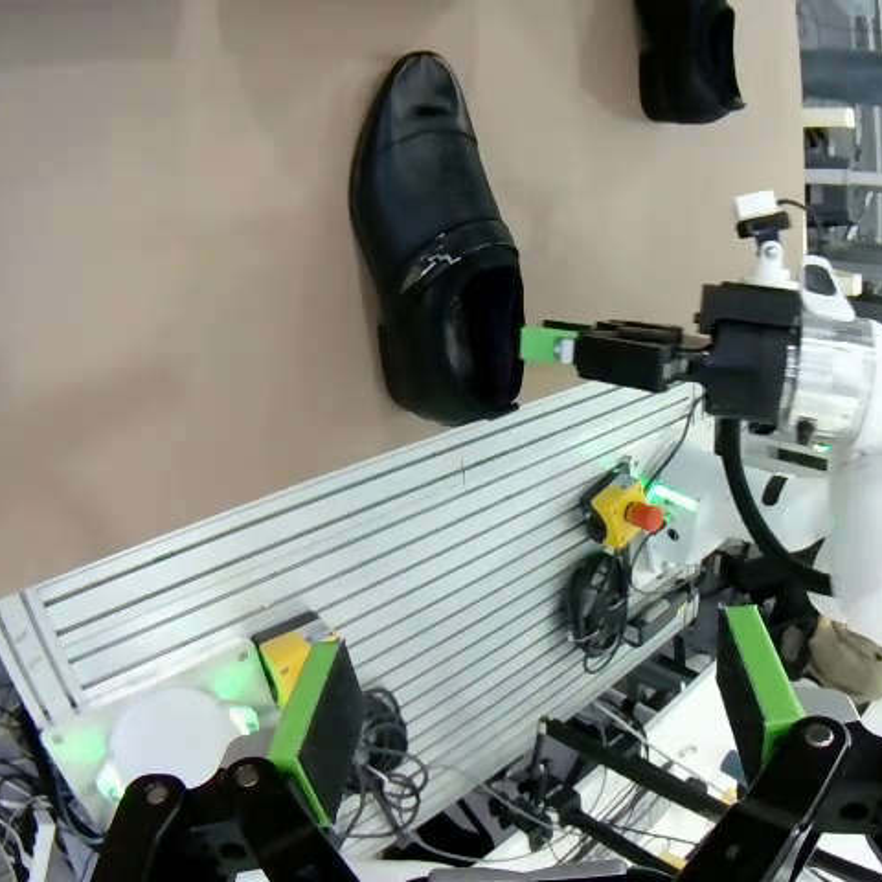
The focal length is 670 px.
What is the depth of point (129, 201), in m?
0.331
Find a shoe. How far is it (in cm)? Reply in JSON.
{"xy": [432, 230], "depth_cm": 42.3}
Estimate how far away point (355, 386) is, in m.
0.482
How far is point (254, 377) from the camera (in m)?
0.422
